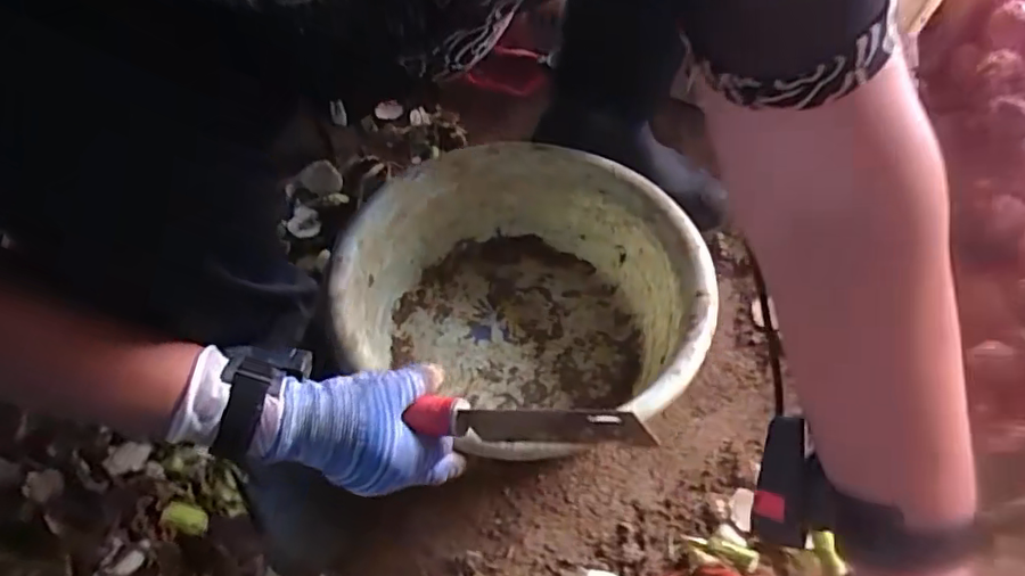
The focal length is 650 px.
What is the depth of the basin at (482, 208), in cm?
62.1
